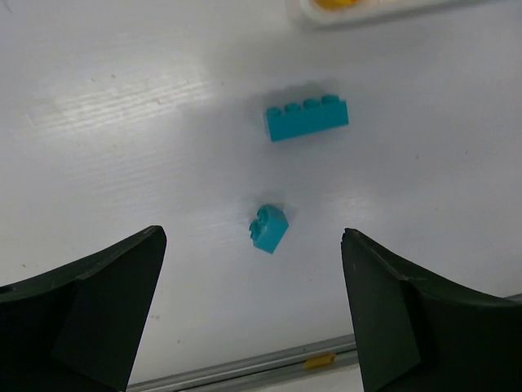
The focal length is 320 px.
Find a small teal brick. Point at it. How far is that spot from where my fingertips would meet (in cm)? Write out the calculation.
Where the fingertips would meet: at (247, 234), depth ≈ 14.9 cm
Small teal brick: at (296, 120), depth ≈ 24.8 cm
Ahead = object depth - fingertip depth = 24.8 - 14.9 = 9.9 cm
Right of the fingertips ≈ 3.3 cm
Down from the fingertips ≈ -7.7 cm
Total distance = sqrt(ahead^2 + right^2 + down^2) = sqrt(9.9^2 + 3.3^2 + (-7.7)^2) = 13.0 cm
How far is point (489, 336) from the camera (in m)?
0.05
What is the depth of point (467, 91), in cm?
28.6
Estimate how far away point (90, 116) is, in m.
0.26
